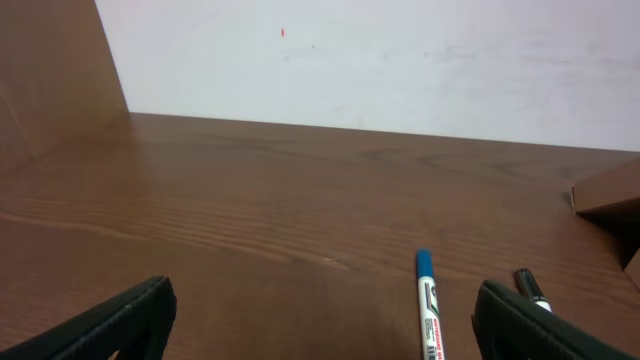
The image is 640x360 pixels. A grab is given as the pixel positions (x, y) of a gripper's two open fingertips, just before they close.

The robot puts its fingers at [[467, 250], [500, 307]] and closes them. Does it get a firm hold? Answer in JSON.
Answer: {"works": false, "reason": "misses"}

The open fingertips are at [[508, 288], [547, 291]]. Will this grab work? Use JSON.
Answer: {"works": true}

